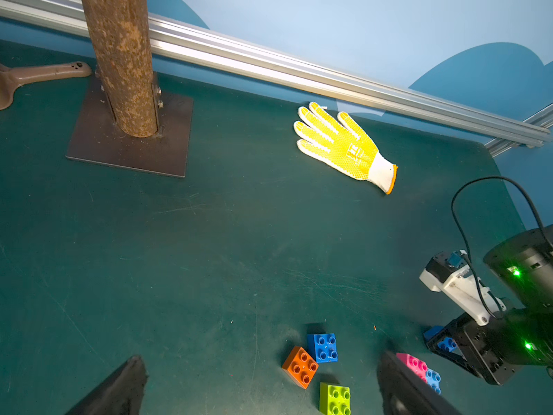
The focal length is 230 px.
[request] does the surface at (346, 54) sit further than 71 cm away from the lens
(yes/no)
[reply] No
[request] does the surface at (471, 210) sit further than 96 cm away from the lens
(yes/no)
[reply] No
[request] does the surface at (191, 154) sit further than 80 cm away from the lens
(yes/no)
[reply] No
[request] does the surface at (146, 21) sit further than 16 cm away from the lens
(yes/no)
[reply] Yes
[request] does the surface at (241, 60) sit further than 80 cm away from the lens
(yes/no)
[reply] No
[request] does the surface at (468, 43) sit further than 110 cm away from the lens
(yes/no)
[reply] No
[request] camera to the surface at (421, 391) distance pls
Answer in cm.
[reply] 6.7 cm
